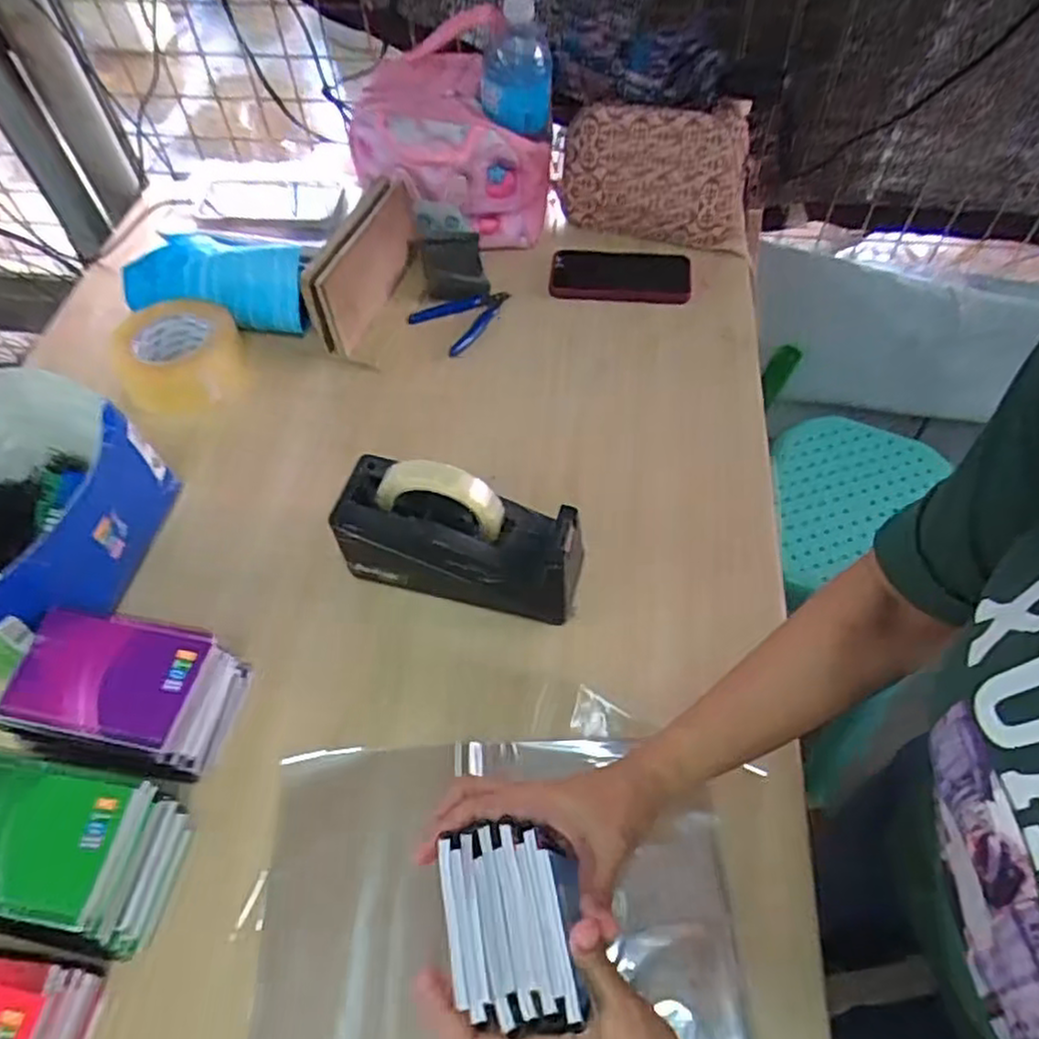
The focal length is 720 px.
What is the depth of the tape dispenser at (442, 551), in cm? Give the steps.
Endpoints: (334, 505), (582, 565)
Physical size ≈ 22.1 cm
Apparent size = √((582 - 334)² + (565 - 505)²) = 255 px
Depth = focal length × physical size / apparent size = 720 × 22.1 / 255 = 62.4 cm
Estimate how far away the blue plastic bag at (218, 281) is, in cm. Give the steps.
Endpoints: (122, 271), (301, 294)
Physical size ≈ 21.5 cm
Apparent size = √((301 - 122)² + (294 - 271)²) = 180 px
Depth = focal length × physical size / apparent size = 720 × 21.5 / 180 = 86.0 cm
